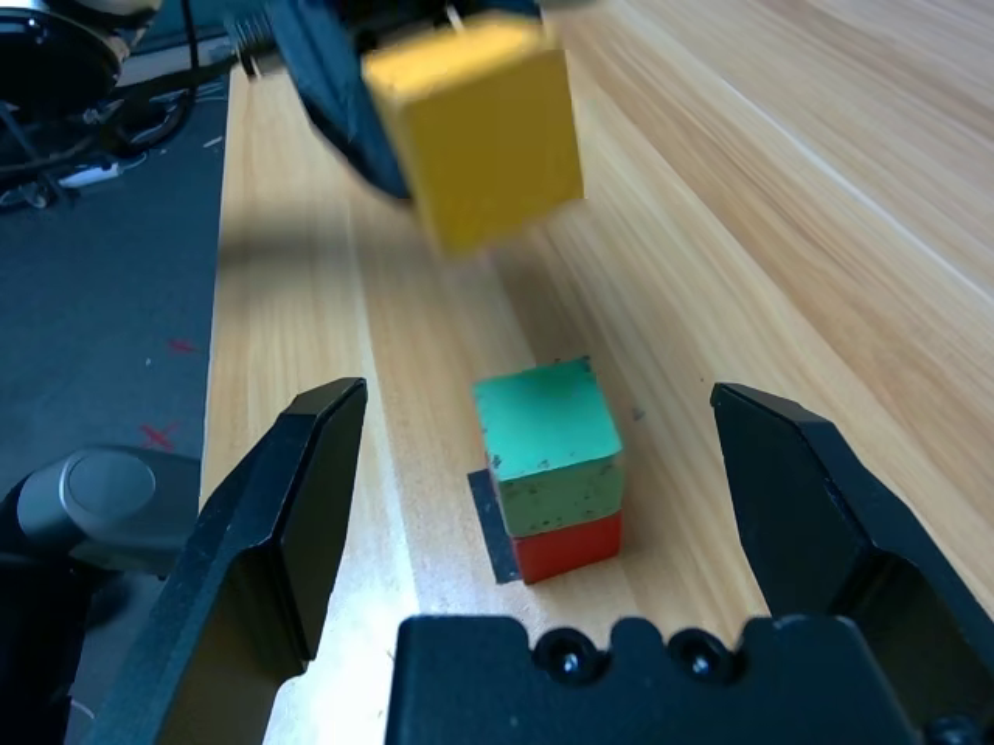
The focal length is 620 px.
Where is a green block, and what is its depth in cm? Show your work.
Location: (550, 435)
Edges: (534, 370), (571, 524)
Size in pixels = √((571 - 534)² + (524 - 370)²) = 158 px
Physical size ≈ 5.3 cm
Depth = focal length × physical size / size in pixels = 620 × 5.3 / 158 = 20.8 cm
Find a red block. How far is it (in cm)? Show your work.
Location: (547, 554)
Edges: (517, 562), (620, 536)
Size in pixels = √((620 - 517)² + (562 - 536)²) = 106 px
Physical size ≈ 3.9 cm
Depth = focal length × physical size / size in pixels = 620 × 3.9 / 106 = 22.8 cm
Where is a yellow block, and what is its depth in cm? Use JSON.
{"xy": [474, 107], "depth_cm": 12.9}
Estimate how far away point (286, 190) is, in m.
0.449
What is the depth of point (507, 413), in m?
0.202
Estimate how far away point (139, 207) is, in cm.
198.1
